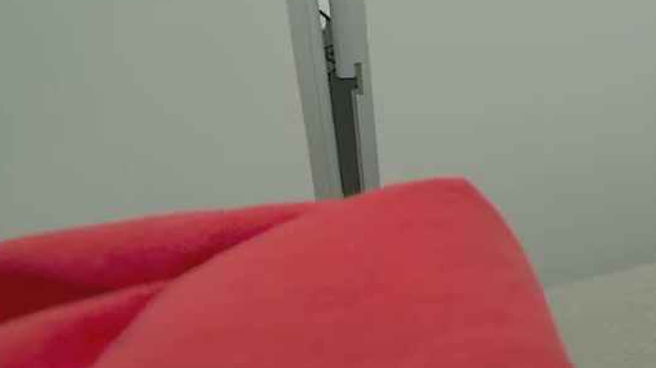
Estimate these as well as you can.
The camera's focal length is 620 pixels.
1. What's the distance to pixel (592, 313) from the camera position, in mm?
Estimated at 412mm.
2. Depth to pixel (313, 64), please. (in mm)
The camera is 641mm from pixel (313, 64).
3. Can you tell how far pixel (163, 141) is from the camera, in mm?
I'd estimate 636mm.
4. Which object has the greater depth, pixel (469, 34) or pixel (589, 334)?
That's pixel (469, 34).
